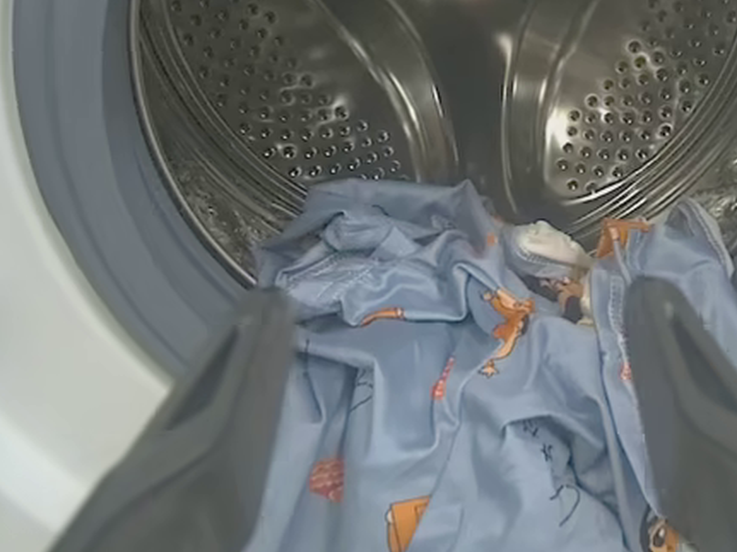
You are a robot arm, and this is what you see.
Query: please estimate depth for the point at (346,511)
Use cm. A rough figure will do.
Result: I'd estimate 32 cm.
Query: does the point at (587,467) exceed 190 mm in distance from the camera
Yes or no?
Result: Yes.
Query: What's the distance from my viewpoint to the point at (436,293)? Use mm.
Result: That's 366 mm.
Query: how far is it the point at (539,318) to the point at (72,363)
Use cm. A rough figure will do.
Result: roughly 18 cm
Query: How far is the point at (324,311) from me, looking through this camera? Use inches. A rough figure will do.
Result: That's 15 in.
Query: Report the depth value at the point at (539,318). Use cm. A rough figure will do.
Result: It's about 33 cm away.
